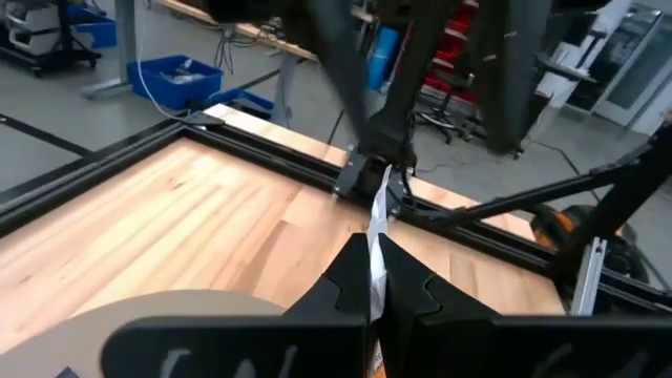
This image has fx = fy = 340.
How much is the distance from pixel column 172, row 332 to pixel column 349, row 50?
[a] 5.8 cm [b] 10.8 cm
[b]
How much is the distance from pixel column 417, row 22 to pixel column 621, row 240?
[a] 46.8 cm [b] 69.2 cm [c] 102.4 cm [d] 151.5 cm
[d]
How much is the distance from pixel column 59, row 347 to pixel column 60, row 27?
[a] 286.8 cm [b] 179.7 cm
[a]
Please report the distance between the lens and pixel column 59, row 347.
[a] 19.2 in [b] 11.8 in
[b]
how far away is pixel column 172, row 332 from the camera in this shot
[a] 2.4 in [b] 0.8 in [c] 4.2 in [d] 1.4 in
[d]
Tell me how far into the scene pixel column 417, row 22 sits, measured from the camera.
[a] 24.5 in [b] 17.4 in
[b]
